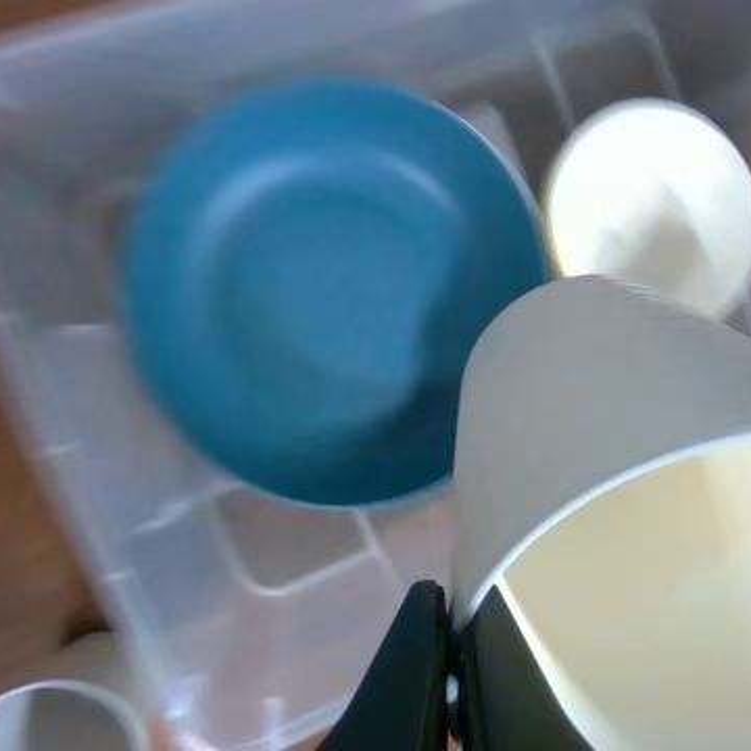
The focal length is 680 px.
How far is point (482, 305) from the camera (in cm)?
37.2
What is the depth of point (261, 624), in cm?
38.6
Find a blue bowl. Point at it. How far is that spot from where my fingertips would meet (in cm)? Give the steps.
Where the fingertips would meet: pixel (455, 617), depth ~ 9.5 cm
Blue bowl: pixel (336, 238), depth ~ 36.4 cm
Ahead = object depth - fingertip depth = 36.4 - 9.5 = 26.9 cm
Right of the fingertips ~ -6.6 cm
Down from the fingertips ~ -10.8 cm
Straight-line distance = sqrt(ahead**2 + right**2 + down**2) = sqrt(26.9**2 + (-6.6)**2 + (-10.8)**2) = 29.7 cm
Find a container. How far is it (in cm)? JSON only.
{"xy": [253, 585], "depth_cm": 38.4}
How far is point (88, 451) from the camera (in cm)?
25.4
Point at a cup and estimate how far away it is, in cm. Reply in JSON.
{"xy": [743, 562], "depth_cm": 14.8}
